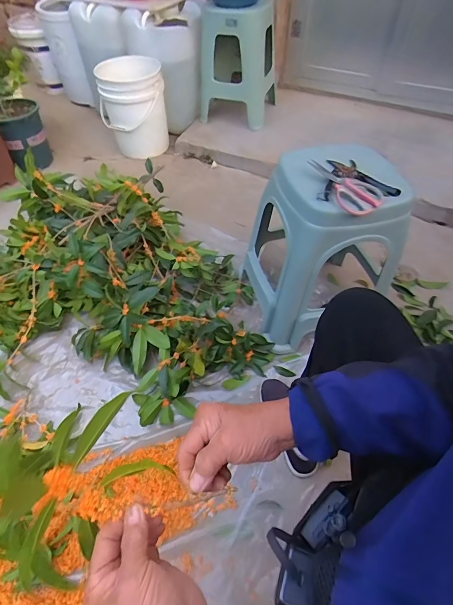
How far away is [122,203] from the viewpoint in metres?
1.25

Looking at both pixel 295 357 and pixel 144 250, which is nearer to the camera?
pixel 295 357

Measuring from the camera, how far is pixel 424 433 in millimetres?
347

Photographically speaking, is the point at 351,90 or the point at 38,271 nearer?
the point at 38,271

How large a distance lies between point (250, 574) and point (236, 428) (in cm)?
59.4

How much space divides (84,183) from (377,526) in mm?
1497

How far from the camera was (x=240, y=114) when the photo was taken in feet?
6.67

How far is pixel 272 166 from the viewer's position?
71.77 inches

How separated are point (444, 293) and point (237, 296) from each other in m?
0.76

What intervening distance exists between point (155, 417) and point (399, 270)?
103.6 cm

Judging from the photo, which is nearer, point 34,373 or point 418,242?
point 34,373

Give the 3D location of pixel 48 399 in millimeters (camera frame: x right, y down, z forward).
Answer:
(-526, 287, 1021)

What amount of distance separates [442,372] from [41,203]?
1.33m

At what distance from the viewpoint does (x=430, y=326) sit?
115.0cm

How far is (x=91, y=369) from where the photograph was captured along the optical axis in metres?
1.06

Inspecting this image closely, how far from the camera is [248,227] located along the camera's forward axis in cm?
147.0

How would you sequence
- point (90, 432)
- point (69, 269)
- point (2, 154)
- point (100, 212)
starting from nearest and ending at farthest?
point (90, 432) → point (69, 269) → point (100, 212) → point (2, 154)

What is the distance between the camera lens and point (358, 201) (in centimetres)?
74.4

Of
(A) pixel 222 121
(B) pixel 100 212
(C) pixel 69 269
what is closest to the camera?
(C) pixel 69 269

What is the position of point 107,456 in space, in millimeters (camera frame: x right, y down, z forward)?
(-298, 388, 869)

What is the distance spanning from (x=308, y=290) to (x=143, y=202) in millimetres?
745

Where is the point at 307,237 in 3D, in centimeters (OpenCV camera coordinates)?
(18.8, -15.1, 80.1)

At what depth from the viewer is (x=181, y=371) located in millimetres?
981
